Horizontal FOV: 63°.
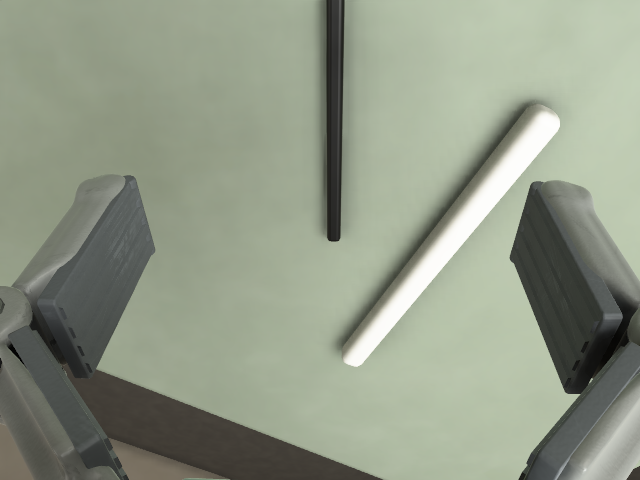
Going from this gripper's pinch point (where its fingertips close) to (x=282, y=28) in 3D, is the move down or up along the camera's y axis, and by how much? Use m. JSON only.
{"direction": "up", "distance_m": 0.065}

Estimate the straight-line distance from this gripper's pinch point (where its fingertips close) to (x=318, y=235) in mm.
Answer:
99

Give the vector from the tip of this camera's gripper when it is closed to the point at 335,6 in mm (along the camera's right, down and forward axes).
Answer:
(2, -68, 30)

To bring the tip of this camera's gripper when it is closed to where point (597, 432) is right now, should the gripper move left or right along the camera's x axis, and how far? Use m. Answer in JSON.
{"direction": "right", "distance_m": 0.037}

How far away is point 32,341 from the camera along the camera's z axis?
0.089m

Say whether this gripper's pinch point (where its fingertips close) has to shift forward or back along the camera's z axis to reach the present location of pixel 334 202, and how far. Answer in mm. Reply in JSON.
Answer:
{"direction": "forward", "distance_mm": 79}

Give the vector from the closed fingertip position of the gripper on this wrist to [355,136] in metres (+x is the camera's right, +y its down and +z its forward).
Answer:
(0.011, -0.034, 0.066)

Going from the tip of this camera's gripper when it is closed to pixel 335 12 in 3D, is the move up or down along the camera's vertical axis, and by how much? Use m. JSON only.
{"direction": "up", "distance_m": 0.067}

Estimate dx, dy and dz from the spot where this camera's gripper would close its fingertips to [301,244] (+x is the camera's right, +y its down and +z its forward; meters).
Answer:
(-0.011, 0.008, 0.103)

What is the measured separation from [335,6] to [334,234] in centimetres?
9.4

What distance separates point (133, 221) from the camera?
12.9 centimetres

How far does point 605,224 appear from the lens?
0.225 meters

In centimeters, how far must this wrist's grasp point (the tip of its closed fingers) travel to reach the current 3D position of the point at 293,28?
7.8

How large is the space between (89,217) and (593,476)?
10.6 centimetres

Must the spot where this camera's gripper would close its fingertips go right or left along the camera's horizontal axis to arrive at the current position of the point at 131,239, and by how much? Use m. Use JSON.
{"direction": "left", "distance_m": 0.049}

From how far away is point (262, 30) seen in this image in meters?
0.178

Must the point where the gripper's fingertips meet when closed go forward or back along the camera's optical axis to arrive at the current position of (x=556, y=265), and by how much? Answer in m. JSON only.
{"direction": "back", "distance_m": 0.024}

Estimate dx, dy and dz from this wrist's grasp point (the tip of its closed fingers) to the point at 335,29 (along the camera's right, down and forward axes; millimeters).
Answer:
(2, -62, 35)

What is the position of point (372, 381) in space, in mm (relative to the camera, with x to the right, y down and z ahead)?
(30, 82, 304)
